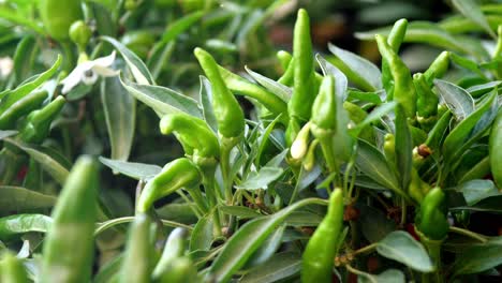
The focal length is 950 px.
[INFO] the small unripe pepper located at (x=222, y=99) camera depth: 38.0 cm.
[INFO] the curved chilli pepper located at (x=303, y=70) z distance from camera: 37.8 cm.
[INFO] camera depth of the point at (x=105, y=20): 55.9 cm.
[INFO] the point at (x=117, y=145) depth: 48.5 cm.
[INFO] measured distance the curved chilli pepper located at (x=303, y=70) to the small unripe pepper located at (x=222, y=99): 3.4 cm.
